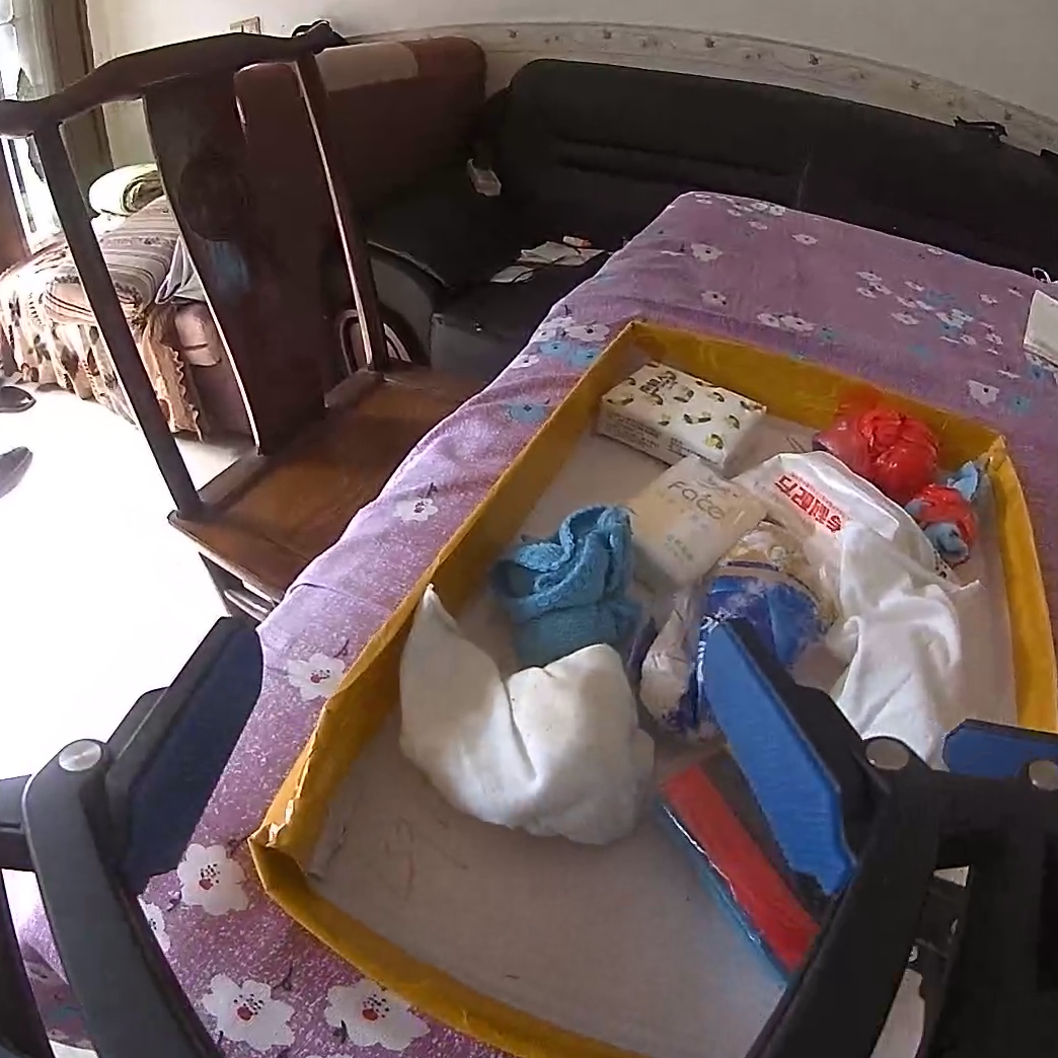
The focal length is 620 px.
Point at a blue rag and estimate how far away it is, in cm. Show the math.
Location: (563, 587)
Edge pixels: (501, 603), (630, 570)
Span in pixels = √((630 - 501)² + (603 - 570)²) = 133 px
Actual span ≈ 4.7 cm
Distance = focal length · actual span / span in pixels = 620 · 4.7 / 133 = 21.9 cm
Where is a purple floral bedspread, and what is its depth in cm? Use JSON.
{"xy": [912, 317], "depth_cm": 45.2}
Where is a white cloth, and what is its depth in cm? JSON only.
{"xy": [546, 752], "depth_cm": 15.1}
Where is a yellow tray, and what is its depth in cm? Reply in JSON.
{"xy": [800, 390], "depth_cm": 30.8}
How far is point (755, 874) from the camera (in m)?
0.13
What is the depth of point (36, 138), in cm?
42.9
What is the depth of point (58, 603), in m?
1.13
